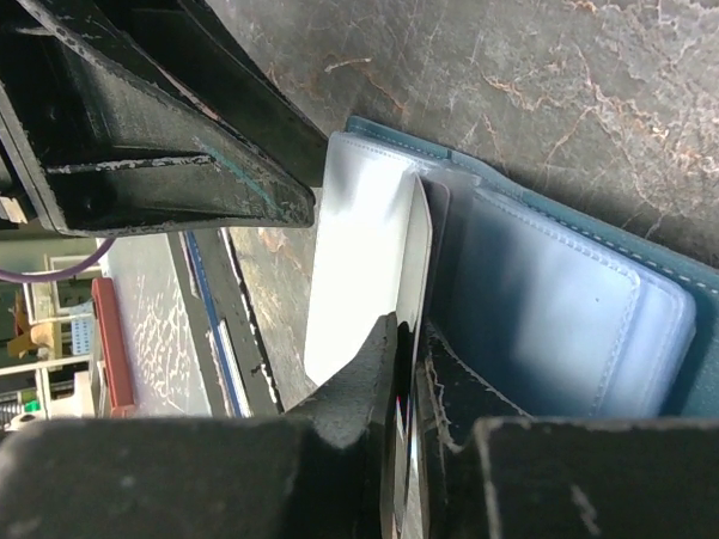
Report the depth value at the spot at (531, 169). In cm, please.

12.5 centimetres

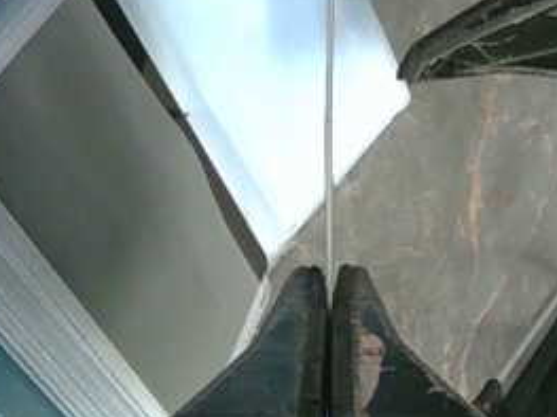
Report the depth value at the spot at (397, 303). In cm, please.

31.2 centimetres

